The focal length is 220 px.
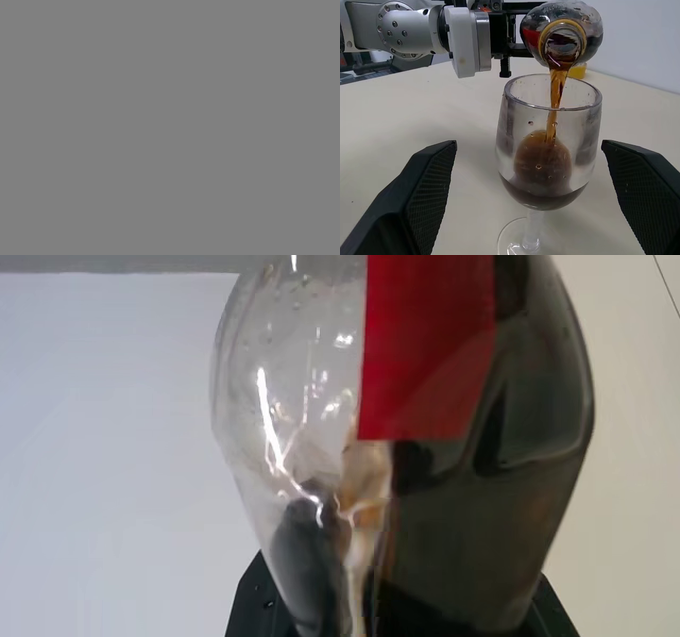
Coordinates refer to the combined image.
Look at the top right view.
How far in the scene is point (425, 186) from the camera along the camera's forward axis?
0.222 feet

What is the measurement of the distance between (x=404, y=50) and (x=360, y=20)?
0.050 metres

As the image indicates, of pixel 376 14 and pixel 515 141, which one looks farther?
pixel 376 14

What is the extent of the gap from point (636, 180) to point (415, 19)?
0.234 meters

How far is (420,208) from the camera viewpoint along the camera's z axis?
64 mm

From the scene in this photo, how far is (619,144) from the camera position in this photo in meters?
0.092

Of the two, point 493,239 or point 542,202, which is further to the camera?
point 493,239

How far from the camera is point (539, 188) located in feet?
0.480

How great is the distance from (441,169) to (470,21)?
0.452ft

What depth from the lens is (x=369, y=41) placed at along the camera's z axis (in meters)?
0.235

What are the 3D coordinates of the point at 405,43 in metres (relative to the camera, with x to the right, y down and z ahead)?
(-0.111, -0.089, 0.228)

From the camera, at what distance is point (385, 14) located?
21.9cm

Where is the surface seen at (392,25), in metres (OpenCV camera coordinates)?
(-0.121, -0.106, 0.221)

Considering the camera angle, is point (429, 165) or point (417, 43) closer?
point (429, 165)

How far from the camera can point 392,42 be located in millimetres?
229

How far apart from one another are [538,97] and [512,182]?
65 mm

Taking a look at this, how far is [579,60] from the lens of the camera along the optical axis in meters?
0.144
